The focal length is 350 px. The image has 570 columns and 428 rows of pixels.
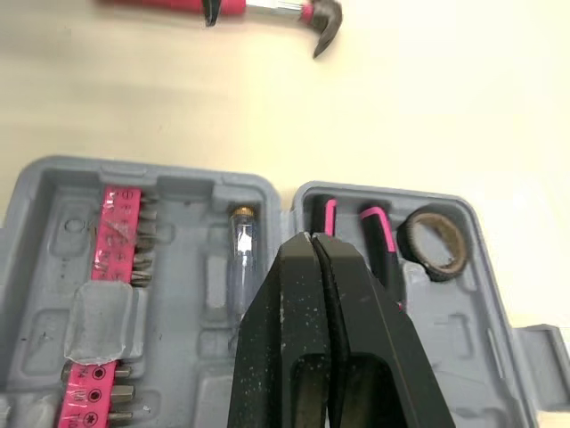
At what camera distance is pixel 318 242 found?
8.6cm

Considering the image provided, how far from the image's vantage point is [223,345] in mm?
157

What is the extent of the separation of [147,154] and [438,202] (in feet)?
0.565

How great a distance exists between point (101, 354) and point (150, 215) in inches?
2.57

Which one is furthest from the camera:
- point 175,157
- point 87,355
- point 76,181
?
point 175,157

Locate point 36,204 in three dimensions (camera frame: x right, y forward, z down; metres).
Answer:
(-0.112, 0.156, -0.006)

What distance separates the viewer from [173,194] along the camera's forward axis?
0.180 m

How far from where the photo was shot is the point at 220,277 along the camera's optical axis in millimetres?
168

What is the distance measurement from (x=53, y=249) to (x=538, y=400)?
24.5cm

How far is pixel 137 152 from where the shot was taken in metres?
0.195

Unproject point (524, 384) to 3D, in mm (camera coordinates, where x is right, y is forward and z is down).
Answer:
(120, 175, 84)

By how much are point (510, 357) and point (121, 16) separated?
0.313 m

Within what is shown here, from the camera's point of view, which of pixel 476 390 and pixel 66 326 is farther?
pixel 476 390

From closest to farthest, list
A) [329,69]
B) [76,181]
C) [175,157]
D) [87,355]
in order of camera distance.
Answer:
[87,355] < [76,181] < [175,157] < [329,69]

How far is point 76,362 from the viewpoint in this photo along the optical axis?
0.132 meters

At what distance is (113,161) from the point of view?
0.552 ft

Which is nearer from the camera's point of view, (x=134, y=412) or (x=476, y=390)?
(x=134, y=412)

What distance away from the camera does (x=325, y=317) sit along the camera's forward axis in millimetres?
62

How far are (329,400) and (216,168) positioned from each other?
0.160 meters

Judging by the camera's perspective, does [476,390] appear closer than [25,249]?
No

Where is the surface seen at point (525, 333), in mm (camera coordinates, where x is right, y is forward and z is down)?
(126, 183, 61)

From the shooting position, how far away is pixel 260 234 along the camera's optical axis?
0.573 ft
